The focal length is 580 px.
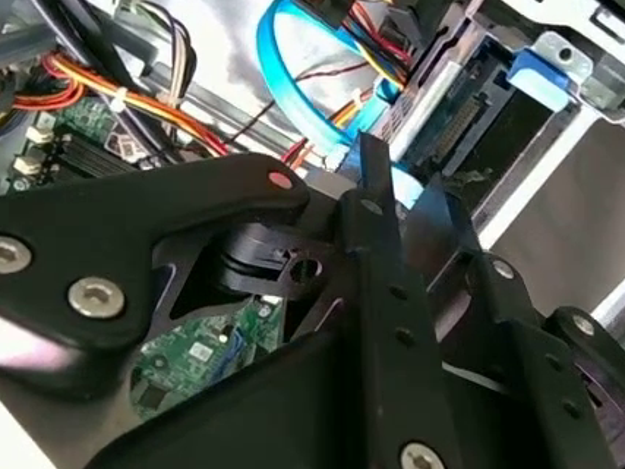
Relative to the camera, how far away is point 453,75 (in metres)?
0.16

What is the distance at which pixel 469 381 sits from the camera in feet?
0.30

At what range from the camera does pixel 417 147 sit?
172mm

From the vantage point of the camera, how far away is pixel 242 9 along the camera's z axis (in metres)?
0.30

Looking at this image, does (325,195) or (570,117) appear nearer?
(325,195)

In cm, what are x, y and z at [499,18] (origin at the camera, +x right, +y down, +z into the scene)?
(5.2, -6.1, 15.7)

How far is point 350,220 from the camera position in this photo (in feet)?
0.36

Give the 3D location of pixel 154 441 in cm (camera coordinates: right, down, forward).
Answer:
(-1.7, 2.2, 6.4)

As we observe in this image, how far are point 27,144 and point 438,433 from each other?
12.53 inches

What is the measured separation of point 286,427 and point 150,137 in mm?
202

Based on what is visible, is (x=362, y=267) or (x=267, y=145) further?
(x=267, y=145)

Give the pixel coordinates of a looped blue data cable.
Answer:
(268, 52)

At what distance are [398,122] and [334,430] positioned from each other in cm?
14.1

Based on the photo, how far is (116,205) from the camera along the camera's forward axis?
0.282ft

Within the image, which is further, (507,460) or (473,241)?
(473,241)

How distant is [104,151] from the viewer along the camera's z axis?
32.1 cm

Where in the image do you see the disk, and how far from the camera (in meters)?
(477, 116), 0.162 meters

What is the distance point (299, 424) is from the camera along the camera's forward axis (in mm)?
72

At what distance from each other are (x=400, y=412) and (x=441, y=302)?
5.9 centimetres
